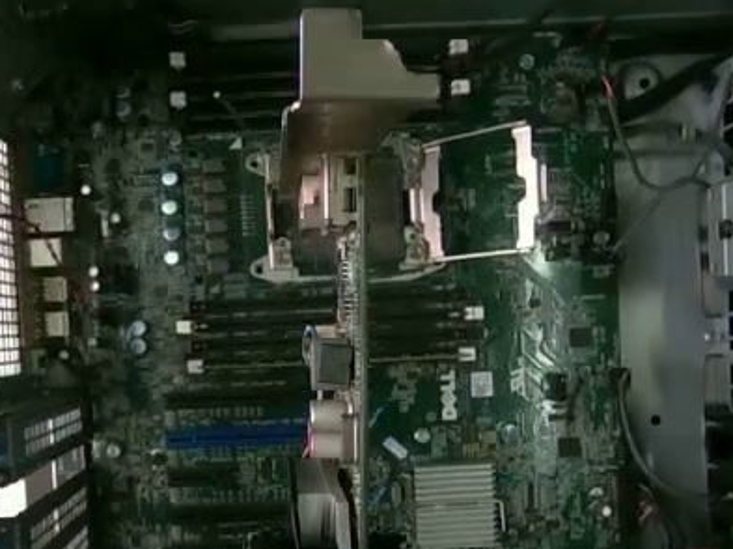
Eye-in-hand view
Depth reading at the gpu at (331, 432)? about 15.2 cm
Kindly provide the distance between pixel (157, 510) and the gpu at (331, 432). about 26.2 cm
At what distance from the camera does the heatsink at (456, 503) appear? about 38.4 cm
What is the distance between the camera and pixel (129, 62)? about 38.9 cm
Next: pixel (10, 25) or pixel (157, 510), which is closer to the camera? pixel (10, 25)
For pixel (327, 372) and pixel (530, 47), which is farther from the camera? pixel (530, 47)
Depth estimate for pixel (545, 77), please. about 41.2 cm
